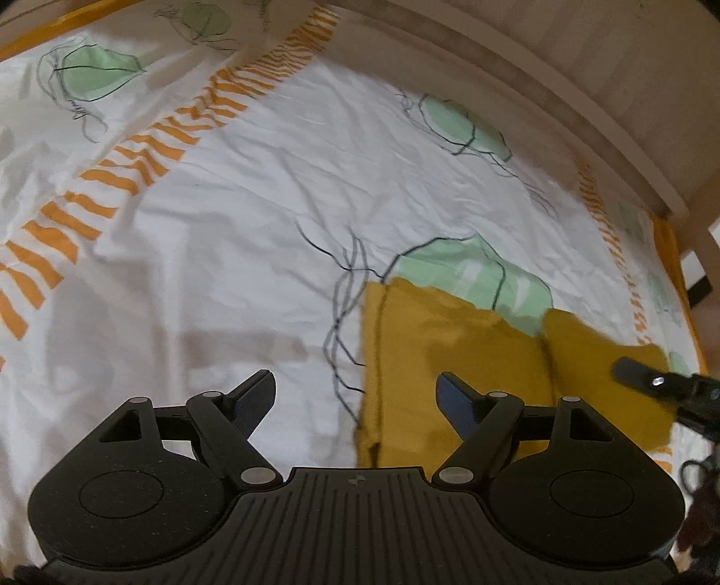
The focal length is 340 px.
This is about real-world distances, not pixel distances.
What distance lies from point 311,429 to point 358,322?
0.330 feet

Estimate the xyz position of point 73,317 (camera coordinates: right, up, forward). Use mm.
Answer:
(-208, -12, 180)

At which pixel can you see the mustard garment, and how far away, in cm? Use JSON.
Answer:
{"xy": [450, 341], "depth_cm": 29.9}

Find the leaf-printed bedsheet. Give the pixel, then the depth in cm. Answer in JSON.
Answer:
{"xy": [269, 224], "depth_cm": 29.8}

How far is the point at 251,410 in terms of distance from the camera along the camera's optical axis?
110mm

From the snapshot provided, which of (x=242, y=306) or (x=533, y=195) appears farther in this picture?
(x=533, y=195)

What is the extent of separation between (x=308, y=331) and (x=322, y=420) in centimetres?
7.0

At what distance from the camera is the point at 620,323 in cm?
43.3

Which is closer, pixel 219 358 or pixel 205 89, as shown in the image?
pixel 219 358

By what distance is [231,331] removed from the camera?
0.748ft

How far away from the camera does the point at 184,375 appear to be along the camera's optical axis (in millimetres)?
196

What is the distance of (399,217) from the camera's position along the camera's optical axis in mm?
374

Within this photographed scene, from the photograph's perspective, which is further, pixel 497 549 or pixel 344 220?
pixel 344 220

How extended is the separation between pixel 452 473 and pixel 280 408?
0.558 ft

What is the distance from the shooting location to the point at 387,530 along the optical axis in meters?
0.047

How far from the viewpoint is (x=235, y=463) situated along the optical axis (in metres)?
0.063

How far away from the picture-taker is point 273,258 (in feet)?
0.914

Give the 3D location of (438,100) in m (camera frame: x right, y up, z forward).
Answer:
(0.184, 0.454, 0.645)

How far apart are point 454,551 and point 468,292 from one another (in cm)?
32.2
